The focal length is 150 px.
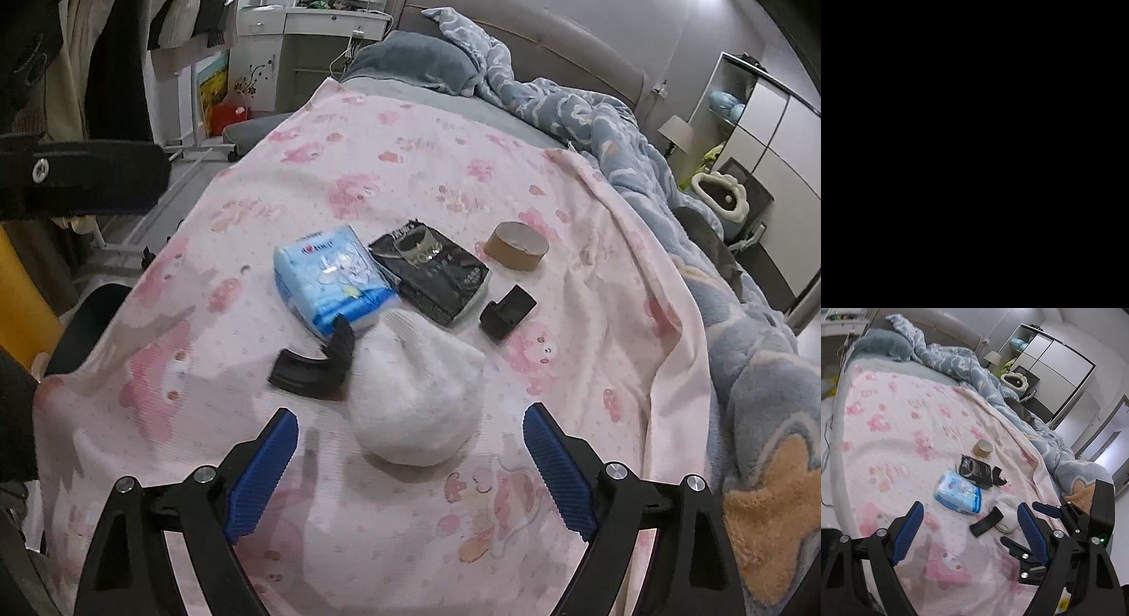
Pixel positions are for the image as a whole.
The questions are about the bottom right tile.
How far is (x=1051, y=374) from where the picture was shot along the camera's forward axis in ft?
5.507

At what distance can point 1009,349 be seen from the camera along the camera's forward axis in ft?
6.817

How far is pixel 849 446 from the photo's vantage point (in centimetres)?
17.0

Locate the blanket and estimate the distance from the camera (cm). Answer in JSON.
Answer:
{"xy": [895, 441], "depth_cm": 22.7}

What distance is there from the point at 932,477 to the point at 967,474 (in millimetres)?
60

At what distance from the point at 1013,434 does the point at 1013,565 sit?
0.352m

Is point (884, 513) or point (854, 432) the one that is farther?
point (854, 432)

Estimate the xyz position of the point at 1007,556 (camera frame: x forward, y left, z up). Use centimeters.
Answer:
(18.5, -5.0, -14.3)

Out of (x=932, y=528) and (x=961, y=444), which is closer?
(x=932, y=528)

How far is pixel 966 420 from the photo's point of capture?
1.457ft

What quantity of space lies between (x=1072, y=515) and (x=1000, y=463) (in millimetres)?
221

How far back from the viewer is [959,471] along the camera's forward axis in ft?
0.807

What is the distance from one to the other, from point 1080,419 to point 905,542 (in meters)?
2.647

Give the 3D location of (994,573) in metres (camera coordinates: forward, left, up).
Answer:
(0.154, -0.028, -0.152)

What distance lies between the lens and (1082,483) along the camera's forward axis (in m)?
0.289

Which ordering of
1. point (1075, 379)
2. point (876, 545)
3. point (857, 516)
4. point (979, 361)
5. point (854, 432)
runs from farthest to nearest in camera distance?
point (979, 361), point (1075, 379), point (854, 432), point (857, 516), point (876, 545)

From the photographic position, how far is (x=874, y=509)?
14.4 centimetres

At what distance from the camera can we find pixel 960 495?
0.206m
